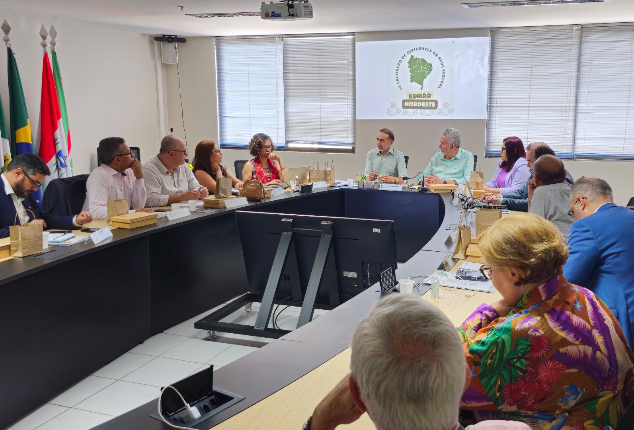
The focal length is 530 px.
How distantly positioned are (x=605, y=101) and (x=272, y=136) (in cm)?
451

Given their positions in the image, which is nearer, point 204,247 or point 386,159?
point 204,247

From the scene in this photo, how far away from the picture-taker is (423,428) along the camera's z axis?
2.63 ft

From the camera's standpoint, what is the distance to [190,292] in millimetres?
3816

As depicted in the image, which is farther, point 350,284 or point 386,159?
point 386,159

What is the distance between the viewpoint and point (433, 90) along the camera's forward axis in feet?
23.6

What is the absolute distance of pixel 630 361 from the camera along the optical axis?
4.39 feet

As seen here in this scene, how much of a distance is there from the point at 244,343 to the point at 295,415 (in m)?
2.19

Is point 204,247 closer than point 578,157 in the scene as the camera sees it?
Yes

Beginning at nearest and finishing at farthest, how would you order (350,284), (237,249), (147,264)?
(350,284), (147,264), (237,249)

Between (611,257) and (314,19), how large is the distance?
507 cm

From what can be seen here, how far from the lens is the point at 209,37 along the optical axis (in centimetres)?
782

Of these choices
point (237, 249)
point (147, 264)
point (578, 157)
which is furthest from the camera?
point (578, 157)

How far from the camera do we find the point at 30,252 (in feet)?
9.11

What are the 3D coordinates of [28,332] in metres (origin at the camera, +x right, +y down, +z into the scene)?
(-1.42, 0.58, 2.59)

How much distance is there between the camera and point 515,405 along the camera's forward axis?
49.6 inches

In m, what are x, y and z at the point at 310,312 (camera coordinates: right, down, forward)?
(-0.03, 0.53, 2.85)

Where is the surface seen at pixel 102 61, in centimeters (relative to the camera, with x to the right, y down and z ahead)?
(-275, -196, 673)

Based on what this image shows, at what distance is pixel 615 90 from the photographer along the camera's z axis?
655 cm

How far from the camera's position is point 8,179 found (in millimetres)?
3213

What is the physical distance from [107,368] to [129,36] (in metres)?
5.49

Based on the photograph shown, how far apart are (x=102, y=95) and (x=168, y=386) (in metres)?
6.30

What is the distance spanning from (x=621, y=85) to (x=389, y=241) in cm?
550
